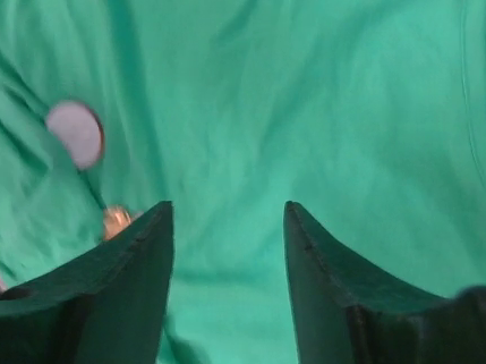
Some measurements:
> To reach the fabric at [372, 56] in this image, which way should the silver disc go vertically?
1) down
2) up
2
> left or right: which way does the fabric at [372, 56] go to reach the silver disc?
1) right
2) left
2
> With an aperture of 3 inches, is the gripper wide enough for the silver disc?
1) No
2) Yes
2
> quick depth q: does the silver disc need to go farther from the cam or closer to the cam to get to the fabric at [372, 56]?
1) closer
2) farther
1
